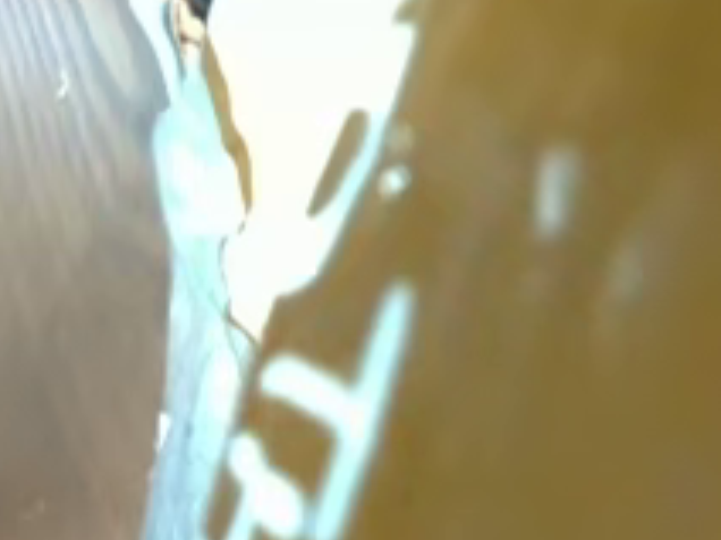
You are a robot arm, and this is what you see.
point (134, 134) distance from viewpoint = 14.6 in.
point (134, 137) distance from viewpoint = 14.6 in.
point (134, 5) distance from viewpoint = 15.3 in.
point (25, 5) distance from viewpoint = 17.0 in.
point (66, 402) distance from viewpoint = 14.0 in.
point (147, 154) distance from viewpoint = 14.3 in.
